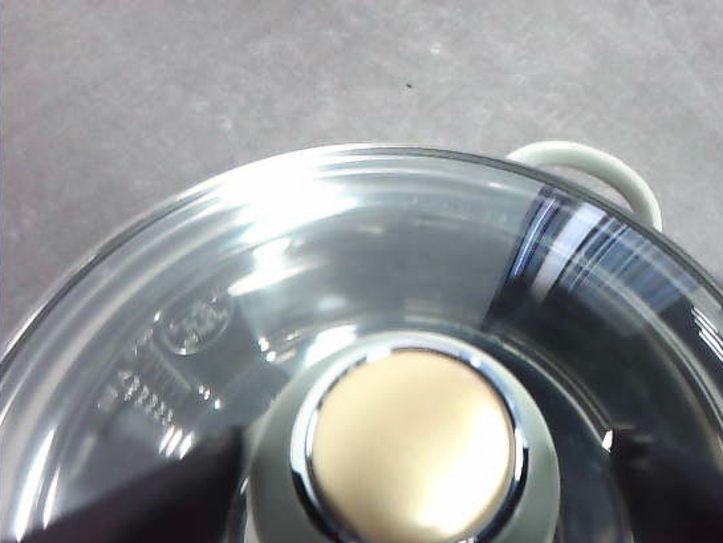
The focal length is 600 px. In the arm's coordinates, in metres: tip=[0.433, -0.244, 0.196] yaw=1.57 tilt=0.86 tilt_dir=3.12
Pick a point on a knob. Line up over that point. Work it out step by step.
Knob: at (410, 456)
Spot straight below the gripper: (428, 441)
Offset right in the image ~ -0.004 m
Offset up in the image ~ -0.007 m
Image right, in the arm's axes = (cos(yaw), sin(yaw)) = (cos(1.57), sin(1.57)) = (0.001, 1.000)
Image up, in the arm's axes = (-sin(yaw), cos(yaw)) = (-1.000, 0.001)
Move = offset right * image right + offset up * image up = -0.004 * (0.001, 1.000) + (-0.007) * (-1.000, 0.001) = (0.007, -0.004) m
New position = tip + move = (0.433, -0.244) + (0.007, -0.004) = (0.440, -0.248) m
Length of the move = sqrt(0.007**2 + (-0.004)**2) = 0.008 m
Lined up before moving (within 0.02 m)? 0.008 < 0.02, so yes
